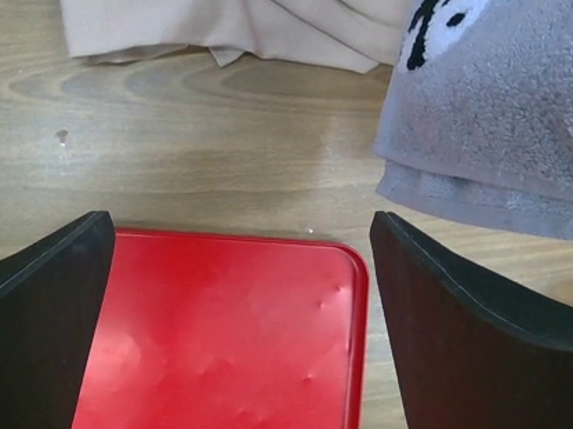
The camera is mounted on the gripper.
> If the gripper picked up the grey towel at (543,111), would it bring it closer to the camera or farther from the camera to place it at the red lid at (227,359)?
farther
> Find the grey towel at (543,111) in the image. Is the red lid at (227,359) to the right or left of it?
left
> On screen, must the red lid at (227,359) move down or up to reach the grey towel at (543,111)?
up
